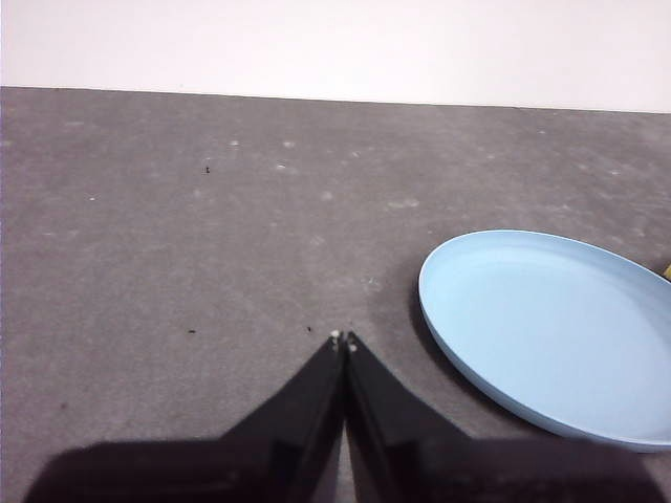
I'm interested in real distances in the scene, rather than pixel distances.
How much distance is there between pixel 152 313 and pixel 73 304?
0.165 feet

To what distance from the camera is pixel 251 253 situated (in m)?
0.378

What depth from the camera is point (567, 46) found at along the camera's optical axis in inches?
31.37

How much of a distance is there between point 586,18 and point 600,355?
67.9 cm

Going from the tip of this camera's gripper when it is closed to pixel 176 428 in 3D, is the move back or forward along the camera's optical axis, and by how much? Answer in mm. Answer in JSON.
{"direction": "forward", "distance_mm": 107}

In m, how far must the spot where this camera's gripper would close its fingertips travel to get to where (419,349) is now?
0.183

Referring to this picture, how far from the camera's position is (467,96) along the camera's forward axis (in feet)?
2.667

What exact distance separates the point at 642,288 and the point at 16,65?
2.576 feet

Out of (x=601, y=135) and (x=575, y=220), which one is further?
(x=601, y=135)

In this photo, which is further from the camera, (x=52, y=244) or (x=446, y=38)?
(x=446, y=38)

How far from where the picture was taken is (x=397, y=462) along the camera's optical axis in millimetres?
65

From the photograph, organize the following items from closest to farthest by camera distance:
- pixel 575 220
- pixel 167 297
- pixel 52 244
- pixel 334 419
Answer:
1. pixel 334 419
2. pixel 167 297
3. pixel 52 244
4. pixel 575 220

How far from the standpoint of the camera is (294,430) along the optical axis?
8.1 cm

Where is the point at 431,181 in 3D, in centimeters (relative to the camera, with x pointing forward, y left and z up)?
(53.5, -9.9, 7.9)

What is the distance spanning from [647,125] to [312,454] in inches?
37.39

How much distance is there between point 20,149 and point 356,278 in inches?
15.26

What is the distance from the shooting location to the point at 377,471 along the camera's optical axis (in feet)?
0.260

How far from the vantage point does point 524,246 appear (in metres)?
0.400

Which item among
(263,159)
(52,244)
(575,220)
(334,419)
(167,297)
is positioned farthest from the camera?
(263,159)

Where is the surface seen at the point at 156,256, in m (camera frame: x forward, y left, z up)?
(0.360, 0.141, -0.003)

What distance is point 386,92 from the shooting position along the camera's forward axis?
78.0 cm

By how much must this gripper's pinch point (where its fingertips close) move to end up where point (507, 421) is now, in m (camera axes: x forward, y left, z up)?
(0.132, -0.091, -0.067)

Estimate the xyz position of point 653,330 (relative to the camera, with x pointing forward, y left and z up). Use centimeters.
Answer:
(33.5, -21.7, -5.5)

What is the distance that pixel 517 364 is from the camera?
30.0 cm

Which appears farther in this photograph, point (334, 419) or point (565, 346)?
point (565, 346)

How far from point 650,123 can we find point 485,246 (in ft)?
2.161

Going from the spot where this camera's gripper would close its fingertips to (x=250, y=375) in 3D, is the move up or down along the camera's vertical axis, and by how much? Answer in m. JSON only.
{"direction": "down", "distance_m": 0.044}
